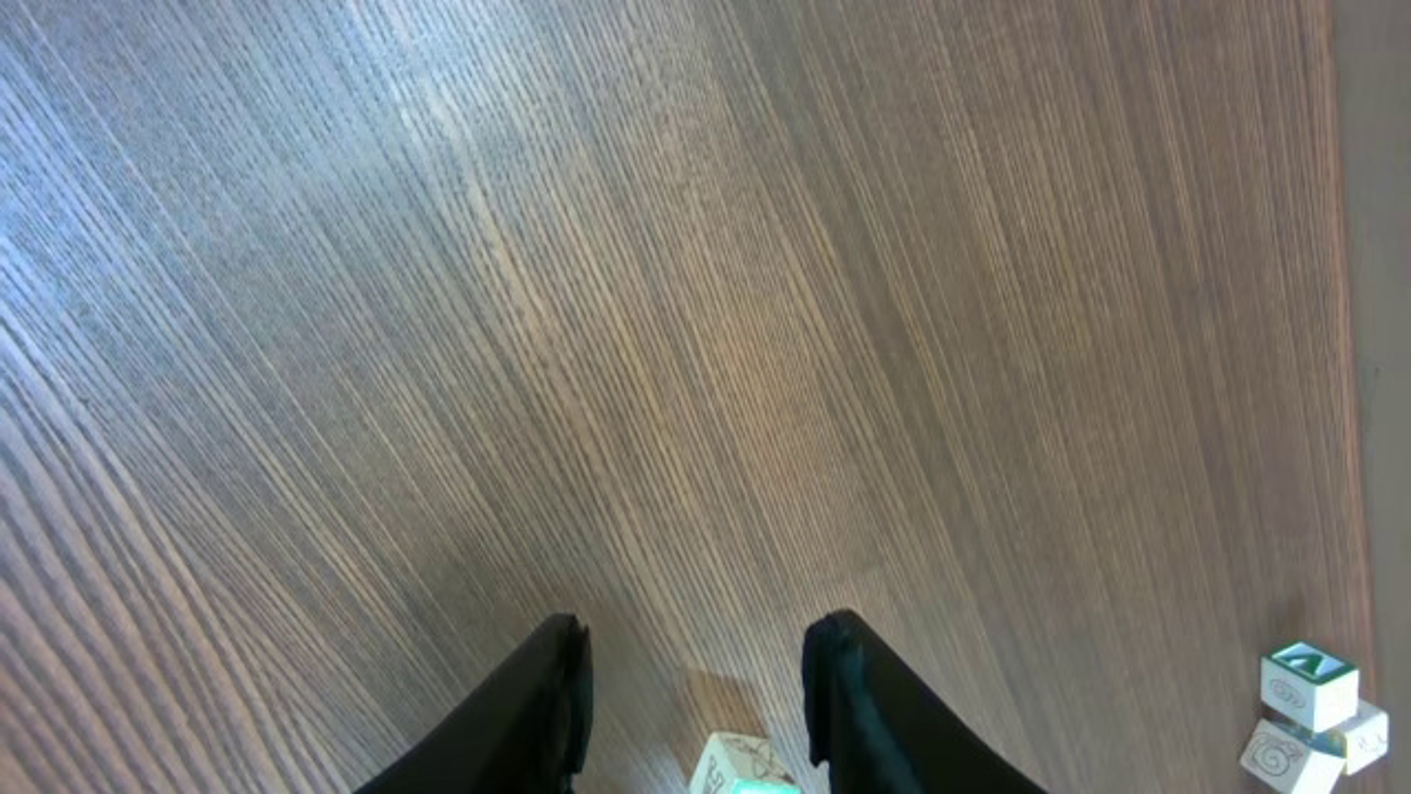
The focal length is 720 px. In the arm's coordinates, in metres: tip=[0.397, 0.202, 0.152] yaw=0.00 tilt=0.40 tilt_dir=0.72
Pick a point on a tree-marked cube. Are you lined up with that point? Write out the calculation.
Tree-marked cube: at (1310, 680)
Spot straight below the gripper: (562, 404)
Error right in the image ~ 0.382 m
Error up in the image ~ -0.167 m
Image right, in the arm's axes = (cos(yaw), sin(yaw)) = (cos(0.00), sin(0.00)) = (1.000, 0.000)
Image up, in the arm's axes = (-sin(yaw), cos(yaw)) = (0.000, 1.000)
Move = error right * image right + error up * image up = 0.382 * (1.000, 0.000) + (-0.167) * (0.000, 1.000) = (0.382, -0.167) m
New position = tip + move = (0.397, 0.202) + (0.382, -0.167) = (0.779, 0.035) m
Distance to move = sqrt(0.382**2 + (-0.167)**2) = 0.417 m
Lined up (within 0.02 m)? 0.417 >= 0.02, so no
